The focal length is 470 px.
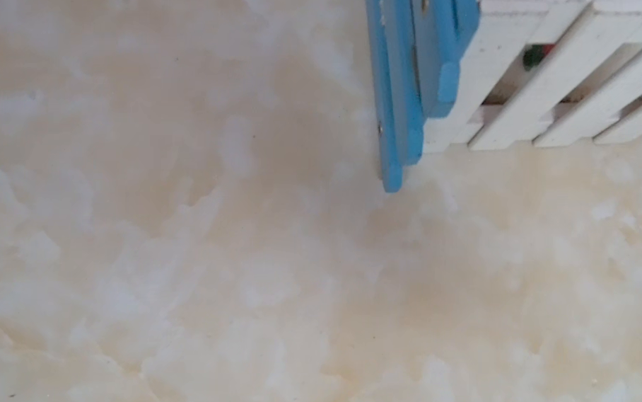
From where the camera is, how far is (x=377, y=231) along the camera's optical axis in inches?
8.20

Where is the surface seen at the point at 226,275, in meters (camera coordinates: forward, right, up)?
(0.204, -0.037, -0.030)

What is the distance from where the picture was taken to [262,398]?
0.192 meters

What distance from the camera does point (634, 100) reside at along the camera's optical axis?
0.619 ft

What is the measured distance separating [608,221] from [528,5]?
0.443 feet

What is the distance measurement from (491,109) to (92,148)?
6.43 inches

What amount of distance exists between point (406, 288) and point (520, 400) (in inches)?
2.70

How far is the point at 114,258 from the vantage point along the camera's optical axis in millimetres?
205

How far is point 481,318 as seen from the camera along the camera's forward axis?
0.200 metres

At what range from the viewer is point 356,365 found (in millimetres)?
195

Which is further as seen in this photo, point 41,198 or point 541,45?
point 41,198

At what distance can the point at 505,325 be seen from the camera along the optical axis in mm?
199

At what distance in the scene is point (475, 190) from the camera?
0.213 m

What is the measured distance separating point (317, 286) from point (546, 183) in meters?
0.117

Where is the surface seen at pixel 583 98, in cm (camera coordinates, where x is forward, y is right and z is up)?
(19.0, 11.1, 4.0)

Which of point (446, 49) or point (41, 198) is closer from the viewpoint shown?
point (446, 49)

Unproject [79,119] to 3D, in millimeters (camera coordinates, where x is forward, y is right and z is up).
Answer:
(218, -97, 30)

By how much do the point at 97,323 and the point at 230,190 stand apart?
0.232ft

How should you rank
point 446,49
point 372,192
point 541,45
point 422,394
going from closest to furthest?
point 446,49, point 541,45, point 422,394, point 372,192

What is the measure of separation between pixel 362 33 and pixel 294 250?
0.101 m

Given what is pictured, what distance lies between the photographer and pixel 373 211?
21.0 cm

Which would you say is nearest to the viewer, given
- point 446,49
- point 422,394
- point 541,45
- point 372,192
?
point 446,49

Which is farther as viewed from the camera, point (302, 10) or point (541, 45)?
point (302, 10)
